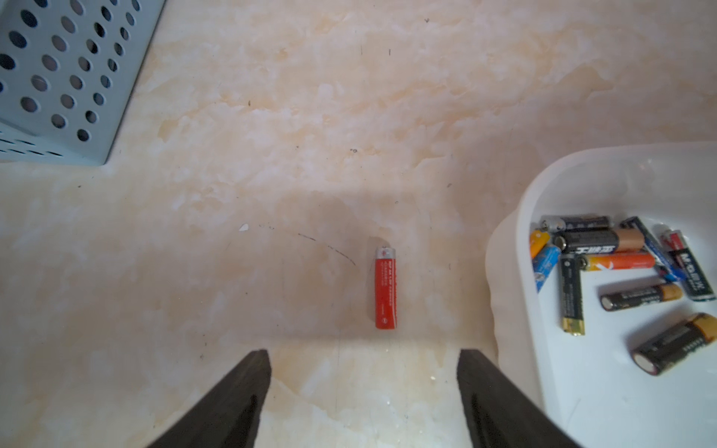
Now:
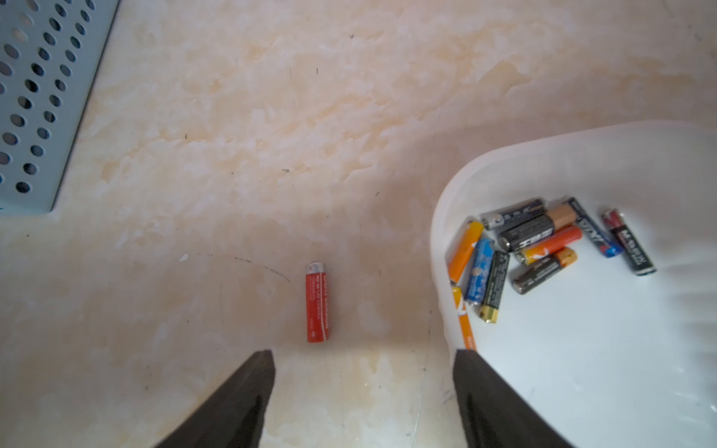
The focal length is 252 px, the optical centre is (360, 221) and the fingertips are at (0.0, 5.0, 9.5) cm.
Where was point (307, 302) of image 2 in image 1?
[377, 287]
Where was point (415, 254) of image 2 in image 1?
[486, 251]
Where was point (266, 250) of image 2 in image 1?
[331, 229]
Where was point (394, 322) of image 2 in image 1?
[463, 318]
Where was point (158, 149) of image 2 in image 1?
[219, 113]
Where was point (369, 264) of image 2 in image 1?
[438, 255]
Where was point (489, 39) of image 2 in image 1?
[571, 40]
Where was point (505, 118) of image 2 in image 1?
[584, 123]
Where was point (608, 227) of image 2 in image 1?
[667, 248]
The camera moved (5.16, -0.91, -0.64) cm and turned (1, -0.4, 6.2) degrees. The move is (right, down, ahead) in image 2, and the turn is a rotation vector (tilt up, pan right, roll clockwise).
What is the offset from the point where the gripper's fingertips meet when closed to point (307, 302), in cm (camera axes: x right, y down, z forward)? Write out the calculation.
Match in image 1: (377, 287)
Lens distortion: small
Without the rotation = (377, 287) rotated by (-1, 0.4, -6.2) degrees = (386, 289)
Disparity in x = 386 - 307 = 79 px
Pixels from centre = 386 - 360 = 26 px
Depth = (focal length * move right - pixels from centre * move ahead) / disparity = (252 * 5.16 - 26 * (-0.64)) / 79 = (1300.32 - (-16.64)) / 79 = 1316.96 / 79 = 16.7 cm
Right of the camera ~ -3.5 cm
Down from the camera ~ 5.0 cm
From the fingertips = (right, down, depth) - fingertips = (-3.5, 5.0, 16.7) - (0.0, 5.0, 9.5) = (-3.5, 0.0, 7.2) cm
If I closed now, would that point be between the fingertips? no
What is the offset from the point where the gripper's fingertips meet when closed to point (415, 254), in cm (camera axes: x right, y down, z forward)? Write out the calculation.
Match in image 1: (486, 251)
Lens distortion: small
Without the rotation = (486, 251) rotated by (-1, 0.4, -6.2) degrees = (491, 242)
Disparity in x = 491 - 415 = 76 px
Pixels from centre = 491 - 360 = 131 px
Depth = (focal length * move right - pixels from centre * move ahead) / disparity = (252 * 5.16 - 131 * (-0.64)) / 76 = (1300.32 - (-83.84)) / 76 = 1384.16 / 76 = 18.2 cm
Right of the camera = (x - centre x) * depth / focal length = (415 - 360) * 18.2 / 252 = 4.0 cm
Down from the camera = (y - centre y) * depth / focal length = (254 - 221) * 18.2 / 252 = 2.4 cm
From the fingertips = (right, down, depth) - fingertips = (4.0, 2.4, 18.2) - (0.0, 5.0, 9.5) = (4.0, -2.6, 8.7) cm
If I closed now, would that point be between the fingertips? no
